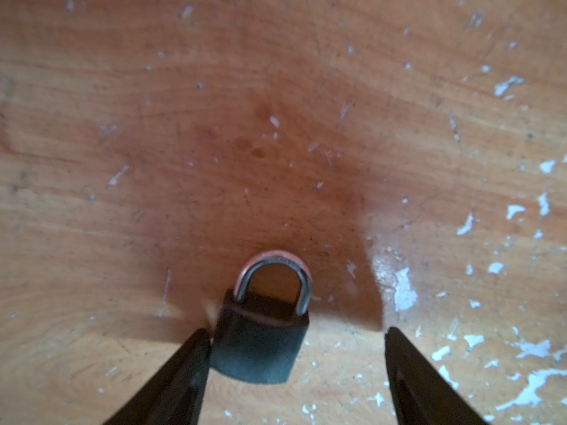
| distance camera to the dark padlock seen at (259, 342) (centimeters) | 8.5 |
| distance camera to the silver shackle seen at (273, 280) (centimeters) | 9.2 |
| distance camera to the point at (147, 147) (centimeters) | 7.6 |
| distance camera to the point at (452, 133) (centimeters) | 7.4 |
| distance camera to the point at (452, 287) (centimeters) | 9.5 |
